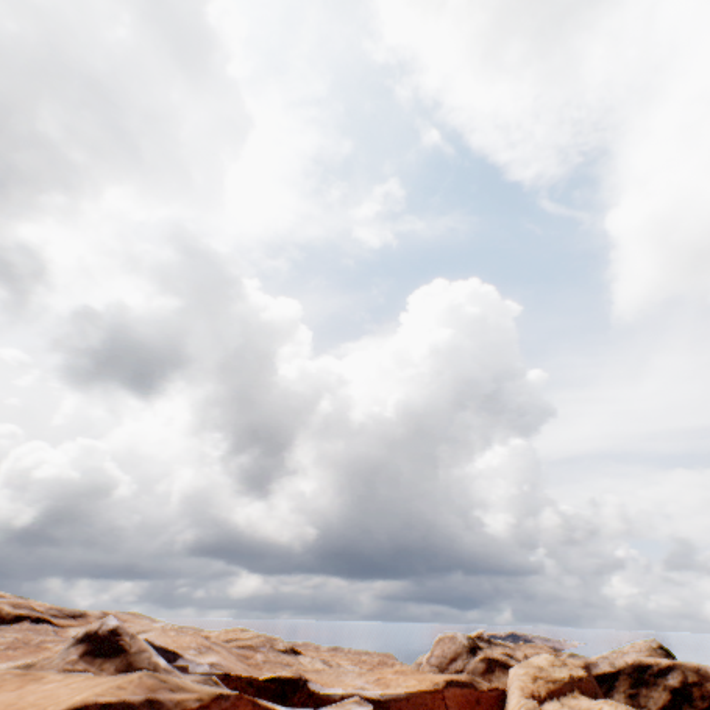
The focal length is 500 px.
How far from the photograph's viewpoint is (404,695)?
30989 mm

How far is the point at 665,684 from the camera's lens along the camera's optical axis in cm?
3880

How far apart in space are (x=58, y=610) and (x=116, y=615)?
7652 millimetres

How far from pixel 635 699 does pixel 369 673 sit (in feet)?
72.9

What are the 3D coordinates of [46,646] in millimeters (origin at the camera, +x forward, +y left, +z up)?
(28686, 17995, -17280)

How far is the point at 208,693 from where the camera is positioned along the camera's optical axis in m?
11.2

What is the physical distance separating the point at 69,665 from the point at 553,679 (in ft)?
107

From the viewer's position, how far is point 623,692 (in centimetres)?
4018

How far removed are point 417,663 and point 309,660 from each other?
1723 cm

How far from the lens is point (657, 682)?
39204 millimetres

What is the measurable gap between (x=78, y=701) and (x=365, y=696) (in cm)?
2676

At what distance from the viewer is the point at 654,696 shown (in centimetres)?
3873

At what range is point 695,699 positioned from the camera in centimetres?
3723

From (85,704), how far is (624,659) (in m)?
49.7

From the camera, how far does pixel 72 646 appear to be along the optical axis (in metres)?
24.1

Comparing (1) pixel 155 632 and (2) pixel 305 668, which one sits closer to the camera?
(1) pixel 155 632

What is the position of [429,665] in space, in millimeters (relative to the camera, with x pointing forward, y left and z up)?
(51688, -8112, -33654)

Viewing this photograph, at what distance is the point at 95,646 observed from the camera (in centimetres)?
2395

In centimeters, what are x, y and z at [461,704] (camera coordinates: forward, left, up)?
(3260, -726, -2399)
